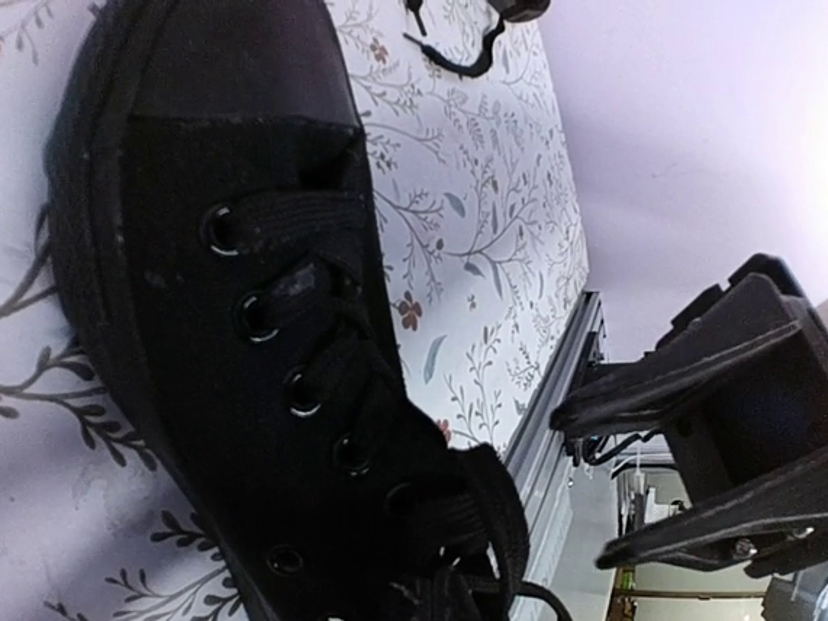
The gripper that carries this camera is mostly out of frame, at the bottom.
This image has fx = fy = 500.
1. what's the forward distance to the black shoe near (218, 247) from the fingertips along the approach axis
Still 1.3 cm.
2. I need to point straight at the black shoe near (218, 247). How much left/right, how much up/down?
3.6 cm to the left and 6.8 cm up should do it.
